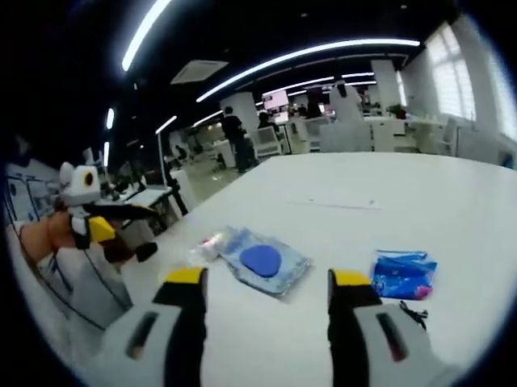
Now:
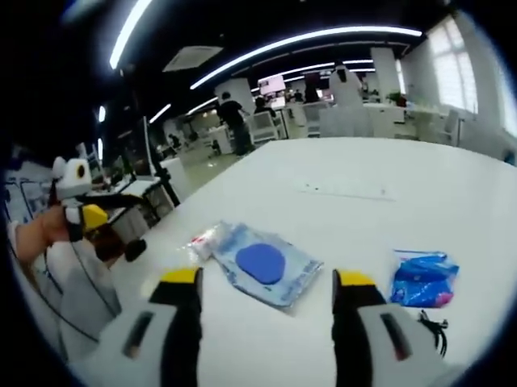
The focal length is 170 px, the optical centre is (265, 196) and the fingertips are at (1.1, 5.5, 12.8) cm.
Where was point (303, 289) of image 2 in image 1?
[295, 279]
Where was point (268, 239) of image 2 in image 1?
[268, 242]
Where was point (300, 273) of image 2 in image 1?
[293, 267]
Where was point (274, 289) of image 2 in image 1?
[271, 280]
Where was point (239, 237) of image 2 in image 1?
[243, 240]
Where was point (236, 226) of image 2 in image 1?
[241, 231]
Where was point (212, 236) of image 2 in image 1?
[220, 239]
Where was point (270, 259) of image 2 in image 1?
[268, 257]
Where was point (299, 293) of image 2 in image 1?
[291, 282]
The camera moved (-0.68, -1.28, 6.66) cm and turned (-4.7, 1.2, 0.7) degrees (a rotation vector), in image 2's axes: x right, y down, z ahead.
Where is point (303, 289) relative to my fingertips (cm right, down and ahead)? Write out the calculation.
Same point in image 1: (295, 279)
Lens distortion: too large to triangulate
Depth ≈ 24.1 cm
Right of the camera ≈ 6.1 cm
Down from the camera ≈ 15.0 cm
Offset = (right, down, depth) - fingertips = (6.1, 15.0, 24.1) - (1.1, 5.5, 12.8) = (5.0, 9.5, 11.3) cm
Between the fingers? no
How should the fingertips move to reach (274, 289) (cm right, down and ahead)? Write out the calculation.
Same point in image 1: (271, 280)
Lens distortion: significant, but it mostly cancels in the depth
Corrected for the turn = (271, 280) rotated by (4.7, -1.2, -0.7) degrees = (268, 263)
Parallax in y = 263 - 289 = -26 px
Pixels from centre = 263 - 196 = 67 px
Depth = (focal length × move down - pixels from centre × move ahead) / parallax = (170 × (-1.28) - 67 × 6.66) / (-26) = (-217.6 - 446.22) / (-26) = -663.82 / (-26) = 25.5 cm
Right of the camera ≈ 1.4 cm
Down from the camera ≈ 15.5 cm
Offset = (right, down, depth) - fingertips = (1.4, 15.5, 25.5) - (1.1, 5.5, 12.8) = (0.3, 10.0, 12.7) cm
Between the fingers? no
